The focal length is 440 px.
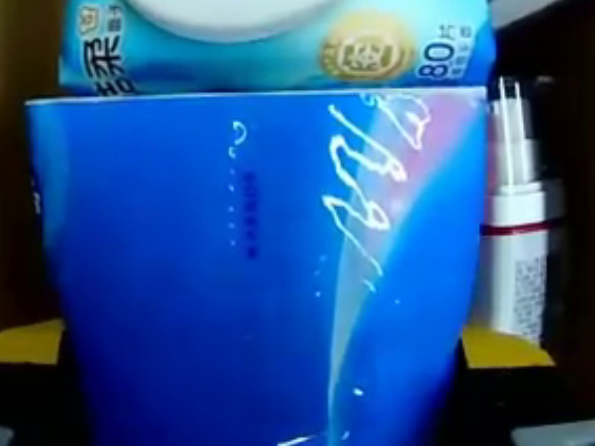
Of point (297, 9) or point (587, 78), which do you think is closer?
point (297, 9)

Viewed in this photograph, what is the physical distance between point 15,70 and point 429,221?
10.3 centimetres

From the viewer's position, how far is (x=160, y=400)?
0.271 ft

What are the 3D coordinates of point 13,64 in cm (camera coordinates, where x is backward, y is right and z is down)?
(-8.9, -7.1, -3.7)

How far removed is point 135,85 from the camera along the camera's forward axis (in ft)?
0.268

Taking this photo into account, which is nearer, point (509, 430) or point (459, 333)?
point (509, 430)

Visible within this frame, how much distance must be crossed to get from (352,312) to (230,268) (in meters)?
0.023

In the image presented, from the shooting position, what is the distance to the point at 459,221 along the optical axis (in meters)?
0.085

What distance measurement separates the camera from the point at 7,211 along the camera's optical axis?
0.091 m

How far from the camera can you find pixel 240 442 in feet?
0.272

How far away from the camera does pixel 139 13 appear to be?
0.235ft

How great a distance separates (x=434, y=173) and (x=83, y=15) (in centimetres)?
7.8

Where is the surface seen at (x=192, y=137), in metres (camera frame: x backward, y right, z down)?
(-0.076, -0.019, -0.015)

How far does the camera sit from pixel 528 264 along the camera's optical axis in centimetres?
10.8

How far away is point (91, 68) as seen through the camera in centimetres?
8.0

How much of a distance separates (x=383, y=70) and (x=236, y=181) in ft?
0.120

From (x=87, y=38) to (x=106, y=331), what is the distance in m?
0.060

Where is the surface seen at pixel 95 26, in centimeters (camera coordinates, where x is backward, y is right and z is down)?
(-7.6, -4.1, -3.9)

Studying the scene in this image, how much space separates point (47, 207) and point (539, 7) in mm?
127

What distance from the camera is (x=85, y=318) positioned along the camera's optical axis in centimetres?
8.3
